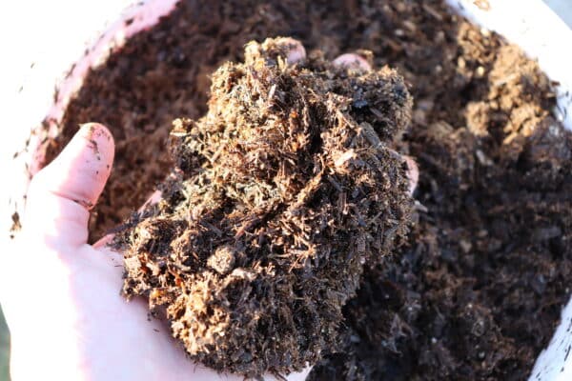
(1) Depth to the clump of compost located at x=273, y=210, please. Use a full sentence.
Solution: The clump of compost located at x=273, y=210 appears at a camera distance of 0.336m.
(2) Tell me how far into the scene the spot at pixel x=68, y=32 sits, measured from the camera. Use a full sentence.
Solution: The camera is separated from the spot at pixel x=68, y=32 by 0.424m.
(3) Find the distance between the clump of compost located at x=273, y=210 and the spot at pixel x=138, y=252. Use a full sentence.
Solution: Taking depth into account, the clump of compost located at x=273, y=210 and the spot at pixel x=138, y=252 are 0.060m apart.
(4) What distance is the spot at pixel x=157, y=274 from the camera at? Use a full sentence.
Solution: The distance from the camera to the spot at pixel x=157, y=274 is 0.332m.
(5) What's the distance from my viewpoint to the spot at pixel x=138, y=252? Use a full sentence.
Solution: The spot at pixel x=138, y=252 lies at roughly 0.334m from the camera.
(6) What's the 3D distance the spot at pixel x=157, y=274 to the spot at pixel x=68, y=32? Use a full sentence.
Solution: The spot at pixel x=157, y=274 and the spot at pixel x=68, y=32 sit about 0.165m from each other.
